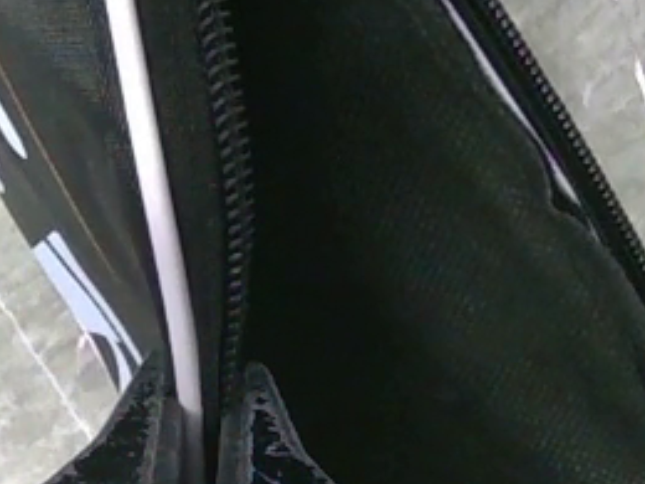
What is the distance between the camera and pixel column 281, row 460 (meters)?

Maybe 0.102 meters.

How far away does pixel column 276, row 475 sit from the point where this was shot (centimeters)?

9.8 centimeters from the camera.

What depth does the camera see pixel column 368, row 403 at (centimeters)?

Depth: 17.2 centimeters.

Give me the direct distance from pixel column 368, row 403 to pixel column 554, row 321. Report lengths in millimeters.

I'd say 32 millimeters.

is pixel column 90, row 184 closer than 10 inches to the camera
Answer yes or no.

Yes.

